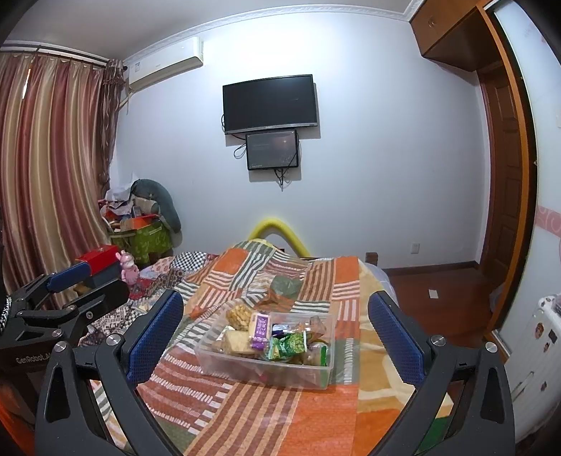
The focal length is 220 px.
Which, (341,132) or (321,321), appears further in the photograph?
(341,132)

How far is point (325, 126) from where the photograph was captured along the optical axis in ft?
5.132

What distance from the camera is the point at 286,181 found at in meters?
1.719

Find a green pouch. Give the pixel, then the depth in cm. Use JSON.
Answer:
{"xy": [287, 347], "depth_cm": 33.7}

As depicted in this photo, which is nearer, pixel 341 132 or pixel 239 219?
pixel 341 132

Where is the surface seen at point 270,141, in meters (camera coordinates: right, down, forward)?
(-0.074, -0.647, 1.579)

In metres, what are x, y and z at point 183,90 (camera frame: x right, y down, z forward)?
(-0.880, -1.276, 1.604)

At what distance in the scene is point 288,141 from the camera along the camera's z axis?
156.3 cm

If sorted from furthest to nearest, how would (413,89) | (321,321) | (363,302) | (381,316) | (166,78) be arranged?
(166,78) → (413,89) → (363,302) → (321,321) → (381,316)

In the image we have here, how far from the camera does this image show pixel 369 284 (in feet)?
2.392

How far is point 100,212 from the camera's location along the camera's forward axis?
60.58 inches

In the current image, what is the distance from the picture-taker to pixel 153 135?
1746mm

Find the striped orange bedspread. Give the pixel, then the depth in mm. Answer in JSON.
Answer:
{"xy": [266, 417], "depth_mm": 257}

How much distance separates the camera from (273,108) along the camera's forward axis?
4.955 ft

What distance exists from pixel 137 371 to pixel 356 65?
6.675ft

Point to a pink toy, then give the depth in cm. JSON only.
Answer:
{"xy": [129, 268], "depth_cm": 104.8}

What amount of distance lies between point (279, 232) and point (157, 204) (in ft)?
3.622

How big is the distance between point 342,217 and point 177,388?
1636 millimetres

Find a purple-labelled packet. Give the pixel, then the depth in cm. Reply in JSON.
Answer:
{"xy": [261, 329], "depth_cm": 38.6}

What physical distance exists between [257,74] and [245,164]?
793 mm

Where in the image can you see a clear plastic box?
(224, 365)

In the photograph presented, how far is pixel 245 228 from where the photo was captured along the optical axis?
1865 mm
